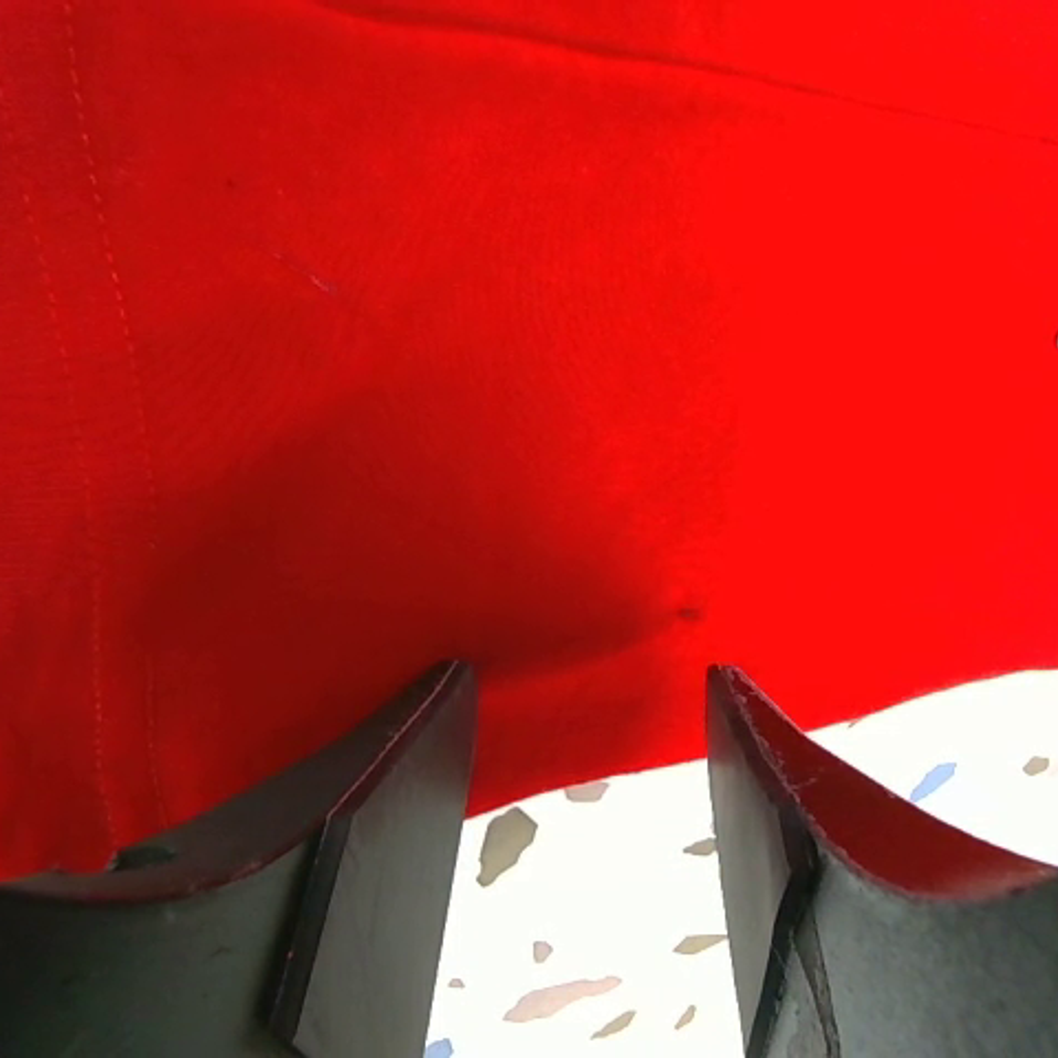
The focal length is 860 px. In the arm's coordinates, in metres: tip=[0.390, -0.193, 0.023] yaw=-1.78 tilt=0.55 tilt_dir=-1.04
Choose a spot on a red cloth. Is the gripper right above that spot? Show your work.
Red cloth: pixel (851, 351)
Going straight down, the gripper lands at: (569, 653)
Gap right in the picture ≈ 0.056 m
Gap up in the picture ≈ 0.049 m
Picture right, in the arm's axes = (cos(yaw), sin(yaw)) = (cos(-1.78), sin(-1.78)) = (-0.208, -0.978)
Picture up, in the arm's axes = (-sin(yaw), cos(yaw)) = (0.978, -0.208)
Move = gap right × picture right + gap up × picture up = 0.056 × (-0.208, -0.978) + 0.049 × (0.978, -0.208) = (0.036, -0.065) m
Goal = tip + move = (0.390, -0.193) + (0.036, -0.065) = (0.426, -0.258) m
Distance to move = √(0.036² + (-0.065)²) = 0.074 m
Lined up (within 0.02 m)? 0.074 ≥ 0.02, so no
